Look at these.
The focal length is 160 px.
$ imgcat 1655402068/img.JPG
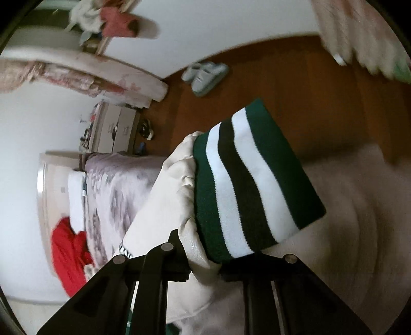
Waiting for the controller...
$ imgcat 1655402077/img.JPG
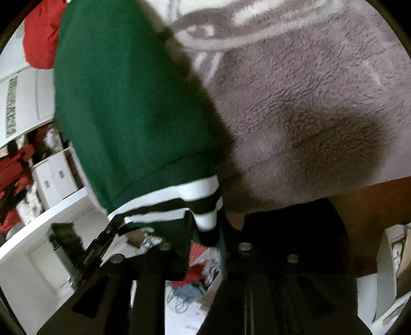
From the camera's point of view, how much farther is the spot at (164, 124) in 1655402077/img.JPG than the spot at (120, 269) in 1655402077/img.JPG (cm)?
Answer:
3.3 cm
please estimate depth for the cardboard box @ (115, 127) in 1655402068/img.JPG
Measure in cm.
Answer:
119.7 cm
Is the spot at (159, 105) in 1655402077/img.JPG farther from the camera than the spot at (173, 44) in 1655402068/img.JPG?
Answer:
no
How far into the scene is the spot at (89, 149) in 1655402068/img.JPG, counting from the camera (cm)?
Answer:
102.6 cm
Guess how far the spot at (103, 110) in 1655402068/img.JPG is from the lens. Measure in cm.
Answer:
106.0 cm
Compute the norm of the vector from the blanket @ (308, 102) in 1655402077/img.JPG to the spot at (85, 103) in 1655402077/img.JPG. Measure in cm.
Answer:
21.2 cm
